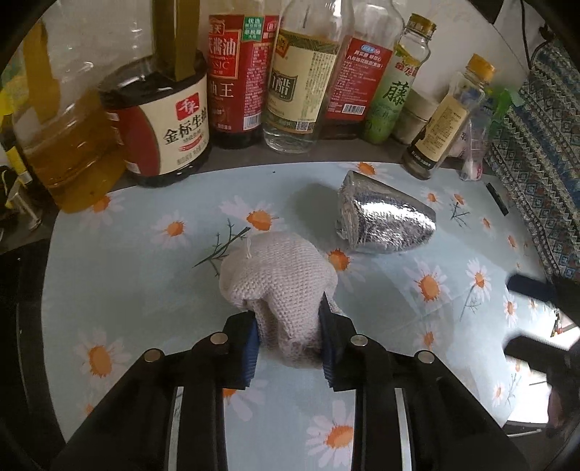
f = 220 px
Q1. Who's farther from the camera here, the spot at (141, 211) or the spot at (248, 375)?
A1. the spot at (141, 211)

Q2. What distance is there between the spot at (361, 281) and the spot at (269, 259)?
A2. roughly 113 millimeters

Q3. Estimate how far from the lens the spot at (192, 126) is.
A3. roughly 160 millimeters

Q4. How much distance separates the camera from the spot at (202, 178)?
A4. roughly 202 millimeters

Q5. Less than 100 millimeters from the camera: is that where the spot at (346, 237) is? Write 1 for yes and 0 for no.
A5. 0

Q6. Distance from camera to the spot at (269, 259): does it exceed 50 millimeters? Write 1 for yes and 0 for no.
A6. 1

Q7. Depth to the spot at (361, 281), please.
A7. roughly 181 millimeters

